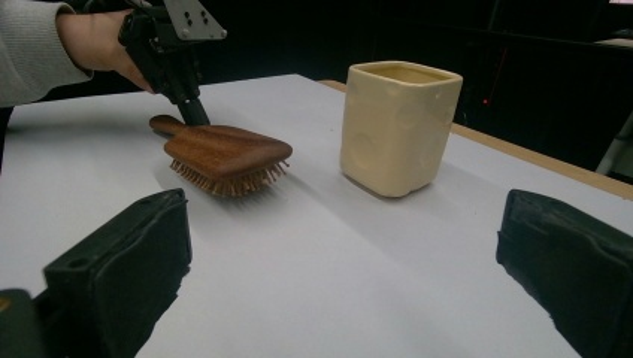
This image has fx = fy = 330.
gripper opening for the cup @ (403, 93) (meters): 0.098
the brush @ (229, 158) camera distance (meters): 0.259
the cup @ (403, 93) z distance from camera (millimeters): 250
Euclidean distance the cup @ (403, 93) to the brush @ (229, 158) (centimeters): 14.6
